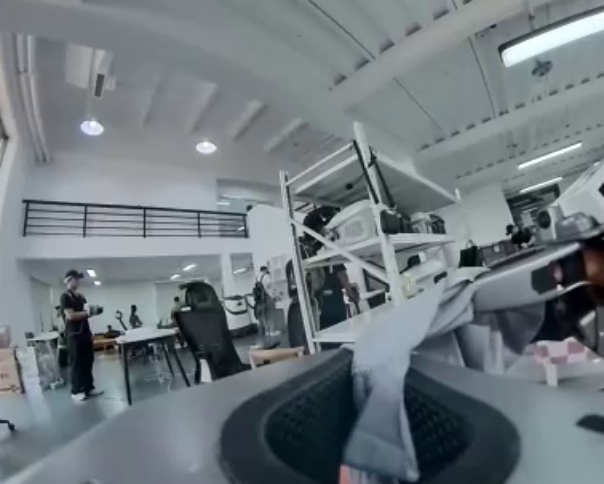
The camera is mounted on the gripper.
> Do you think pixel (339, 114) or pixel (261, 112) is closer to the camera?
pixel (339, 114)
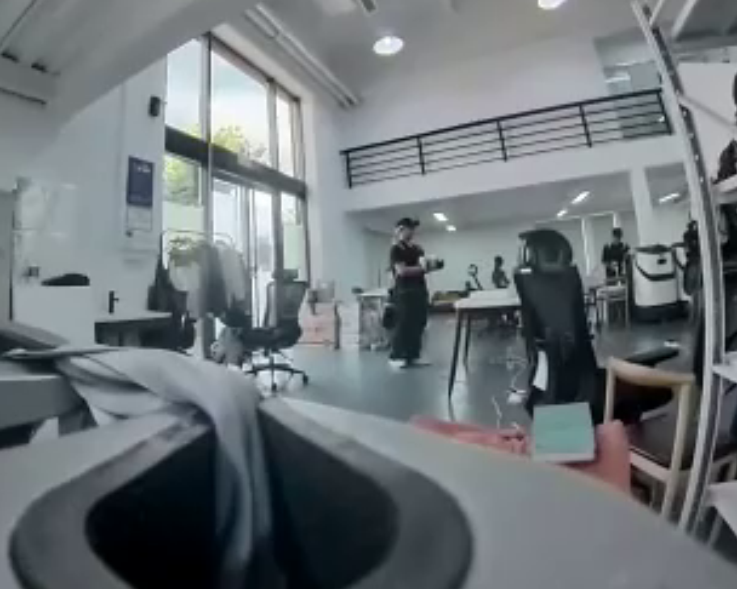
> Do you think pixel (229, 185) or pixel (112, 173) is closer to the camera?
pixel (112, 173)
